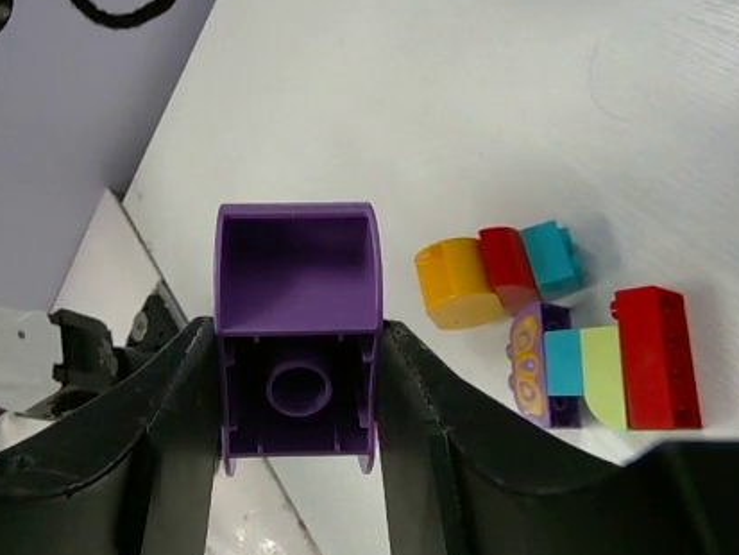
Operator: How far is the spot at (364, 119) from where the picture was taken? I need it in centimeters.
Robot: 52.3
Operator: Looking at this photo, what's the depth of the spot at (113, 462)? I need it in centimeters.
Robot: 7.3
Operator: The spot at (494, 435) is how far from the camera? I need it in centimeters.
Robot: 8.7
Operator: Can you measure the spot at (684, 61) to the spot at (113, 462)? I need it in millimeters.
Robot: 370
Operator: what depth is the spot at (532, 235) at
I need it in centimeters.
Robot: 37.4
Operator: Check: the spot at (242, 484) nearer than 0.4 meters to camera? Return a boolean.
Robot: false
